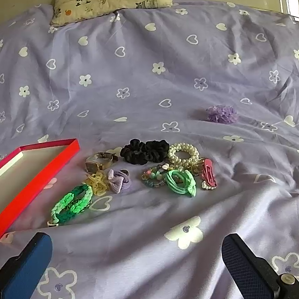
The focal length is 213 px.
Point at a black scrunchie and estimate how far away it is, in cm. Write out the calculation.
Position in the image: (144, 150)
Endpoints: (121, 151), (167, 153)
Apparent span = sqrt((167 - 121)^2 + (153 - 151)^2) = 46 px
Real span ≈ 8.6 cm
Distance = focal length * real span / apparent span = 213 * 8.6 / 46 = 39.8 cm
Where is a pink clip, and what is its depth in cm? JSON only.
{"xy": [208, 174], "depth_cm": 30.6}
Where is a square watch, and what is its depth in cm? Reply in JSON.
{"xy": [98, 161], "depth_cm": 41.5}
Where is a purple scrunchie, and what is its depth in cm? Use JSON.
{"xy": [222, 114], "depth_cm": 44.6}
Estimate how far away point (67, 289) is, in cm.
17.5
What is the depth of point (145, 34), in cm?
58.7
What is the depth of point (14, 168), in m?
0.477
